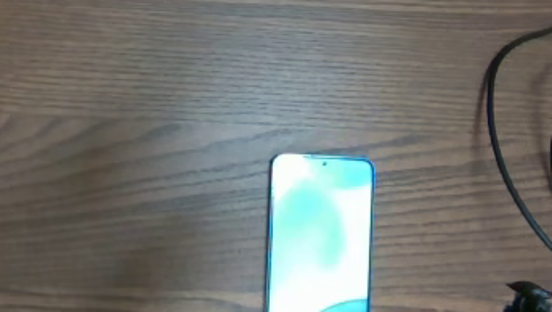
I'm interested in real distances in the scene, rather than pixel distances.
Based on this photo, what's the distance between the spot at pixel (235, 238) and the spot at pixel (466, 201)? No need to be exact. Reply in plain English. They're about 18 cm apart.
Based on this photo, what's the distance between the spot at pixel (469, 205) and the spot at pixel (28, 217)? No need to be exact. Reply in plain English. They're about 32 cm apart.
Based on this photo, what's the distance between the spot at pixel (87, 285) and the spot at pixel (342, 147)? No need to be exact. Reply in plain English. They're about 21 cm apart.
Please report the distance between the lens and the spot at pixel (87, 285). No need to be exact. Reply in plain English. The spot at pixel (87, 285) sits about 36 cm away.
Estimate how far from the lens the spot at pixel (28, 217) is. No need to be exact. Reply in plain English. Estimated at 35 cm.
At what distance from the camera does the spot at pixel (313, 69) appear? No need to be exact. Reply in plain English. Estimated at 39 cm.
